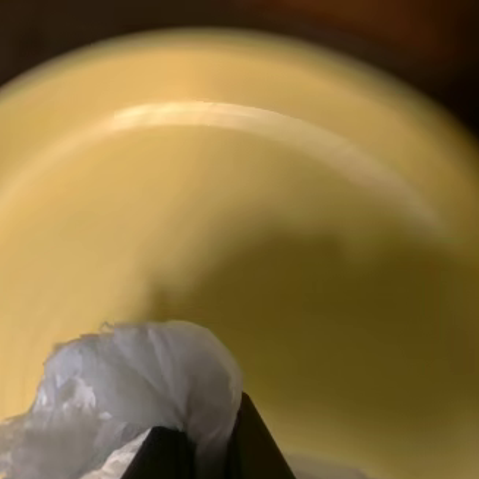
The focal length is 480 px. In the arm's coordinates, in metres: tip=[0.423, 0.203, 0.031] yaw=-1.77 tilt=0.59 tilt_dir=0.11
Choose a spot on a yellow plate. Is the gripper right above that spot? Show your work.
Yellow plate: pixel (205, 177)
Spot straight below the gripper: (226, 409)
Gap right in the image ~ -0.004 m
Gap up in the image ~ 0.059 m
Image right, in the arm's axes = (cos(yaw), sin(yaw)) = (cos(-1.77), sin(-1.77)) = (-0.198, -0.980)
Image up, in the arm's axes = (-sin(yaw), cos(yaw)) = (0.980, -0.198)
Move = gap right * image right + gap up * image up = -0.004 * (-0.198, -0.980) + 0.059 * (0.980, -0.198) = (0.059, -0.008) m
Goal = tip + move = (0.423, 0.203) + (0.059, -0.008) = (0.482, 0.195) m
Distance to move = sqrt(0.059**2 + (-0.008)**2) = 0.060 m
Lined up (within 0.02 m)? 0.060 >= 0.02, so no
